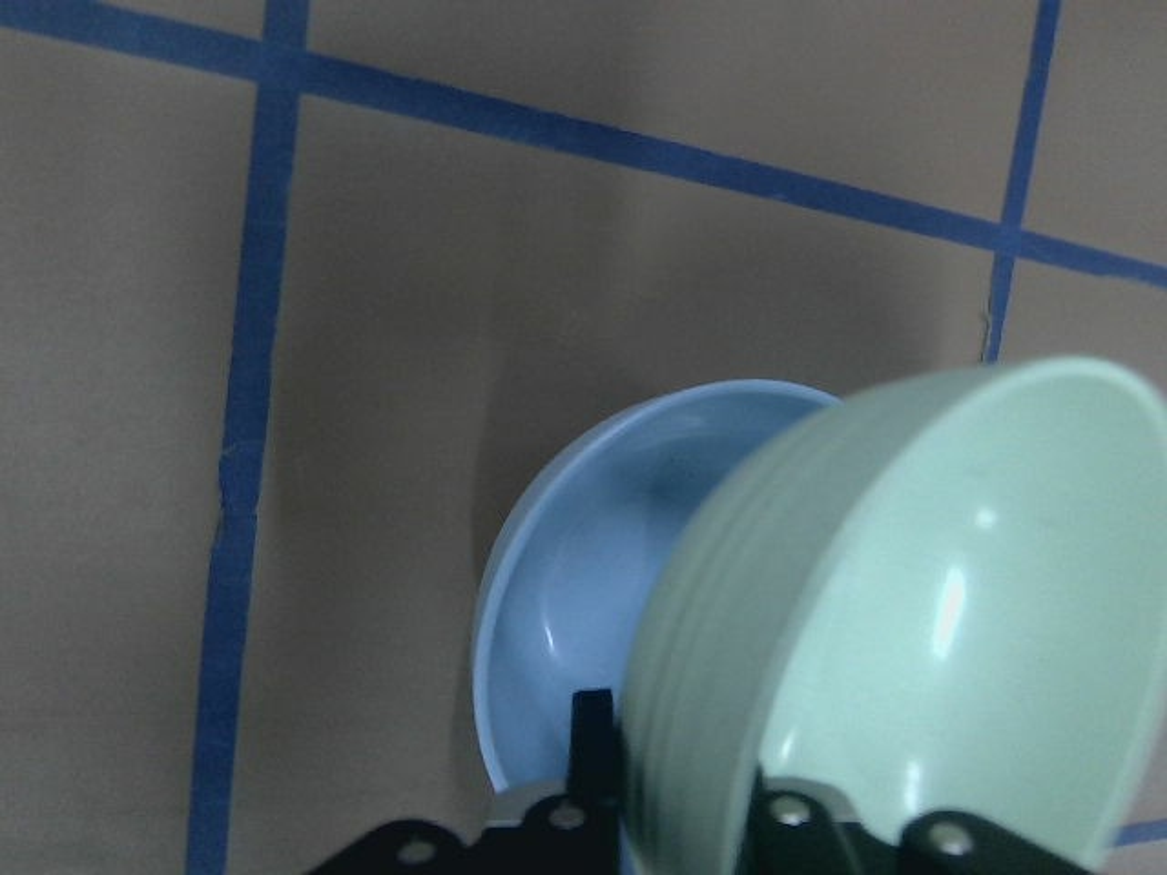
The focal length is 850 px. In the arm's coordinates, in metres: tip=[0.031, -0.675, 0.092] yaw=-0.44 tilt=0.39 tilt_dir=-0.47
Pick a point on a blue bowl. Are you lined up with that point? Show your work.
Blue bowl: pixel (584, 620)
Spot straight below the gripper: (532, 622)
Gap right in the image ≈ 0.019 m
Gap up in the image ≈ -0.004 m
Image right, in the arm's axes = (cos(yaw), sin(yaw)) = (cos(-0.44), sin(-0.44)) = (0.905, -0.426)
Image up, in the arm's axes = (-sin(yaw), cos(yaw)) = (0.426, 0.905)
Move = gap right * image right + gap up * image up = 0.019 * (0.905, -0.426) + (-0.004) * (0.426, 0.905) = (0.015, -0.012) m
Target = tip + move = (0.031, -0.675) + (0.015, -0.012) = (0.046, -0.687) m
Length of the move = sqrt(0.015^2 + (-0.012)^2) = 0.019 m
Lined up (within 0.02 m)? 0.019 < 0.02, so yes
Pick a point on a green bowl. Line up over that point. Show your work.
Green bowl: pixel (912, 620)
Spot straight below the gripper: (532, 622)
Gap right in the image ≈ 0.089 m
Gap up in the image ≈ 0.002 m
Image right, in the arm's axes = (cos(yaw), sin(yaw)) = (cos(-0.44), sin(-0.44)) = (0.905, -0.426)
Image up, in the arm's axes = (-sin(yaw), cos(yaw)) = (0.426, 0.905)
Move = gap right * image right + gap up * image up = 0.089 * (0.905, -0.426) + 0.002 * (0.426, 0.905) = (0.081, -0.036) m
Target = tip + move = (0.031, -0.675) + (0.081, -0.036) = (0.112, -0.711) m
Length of the move = sqrt(0.081^2 + (-0.036)^2) = 0.089 m
Lined up before the move (within 0.02 m)? 0.089 >= 0.02, so no
